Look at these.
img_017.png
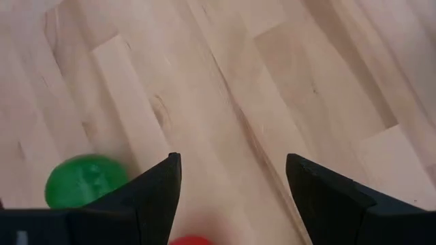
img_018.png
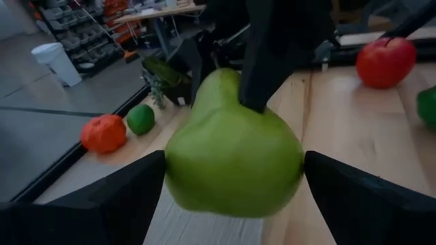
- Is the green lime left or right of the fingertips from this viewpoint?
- Left
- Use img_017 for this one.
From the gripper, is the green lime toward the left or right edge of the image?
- Left
